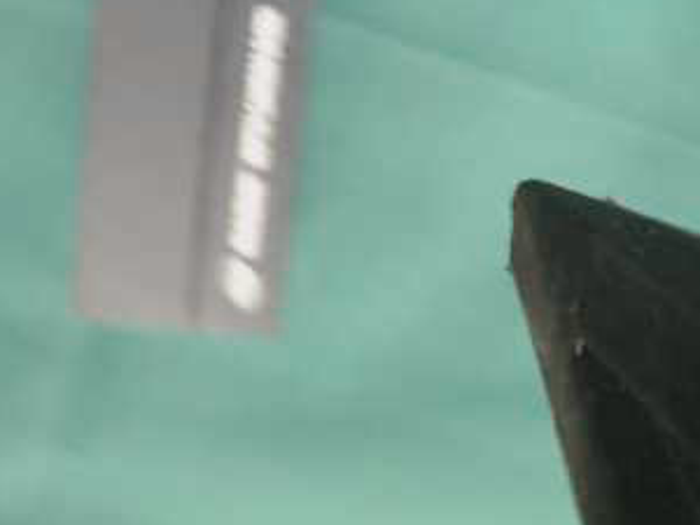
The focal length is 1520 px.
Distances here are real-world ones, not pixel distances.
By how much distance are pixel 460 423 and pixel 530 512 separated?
0.119 ft

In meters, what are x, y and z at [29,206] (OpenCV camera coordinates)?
(-0.096, -0.017, 0.450)

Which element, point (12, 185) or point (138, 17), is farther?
point (12, 185)

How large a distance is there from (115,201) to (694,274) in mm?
251

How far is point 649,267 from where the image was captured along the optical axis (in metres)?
0.125

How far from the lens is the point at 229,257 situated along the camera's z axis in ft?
1.196

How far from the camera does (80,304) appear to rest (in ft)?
1.206

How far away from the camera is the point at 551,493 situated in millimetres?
477

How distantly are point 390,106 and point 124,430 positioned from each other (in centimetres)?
13.1

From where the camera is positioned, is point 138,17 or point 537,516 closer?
point 138,17

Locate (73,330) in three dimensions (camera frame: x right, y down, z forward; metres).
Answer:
(-0.085, 0.021, 0.462)

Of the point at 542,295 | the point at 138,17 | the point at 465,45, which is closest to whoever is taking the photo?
the point at 542,295

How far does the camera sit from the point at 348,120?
44.3 cm

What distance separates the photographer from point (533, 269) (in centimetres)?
15.5

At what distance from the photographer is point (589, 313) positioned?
0.138 m

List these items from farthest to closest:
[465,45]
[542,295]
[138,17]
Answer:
[465,45]
[138,17]
[542,295]

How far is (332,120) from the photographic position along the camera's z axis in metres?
0.443

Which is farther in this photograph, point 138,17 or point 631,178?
point 631,178

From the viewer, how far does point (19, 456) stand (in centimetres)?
47.4

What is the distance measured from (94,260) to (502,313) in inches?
5.69

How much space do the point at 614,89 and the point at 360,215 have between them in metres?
0.082

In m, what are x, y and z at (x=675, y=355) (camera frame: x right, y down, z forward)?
(0.025, 0.007, 0.118)

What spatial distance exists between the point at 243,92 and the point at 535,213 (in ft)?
0.682
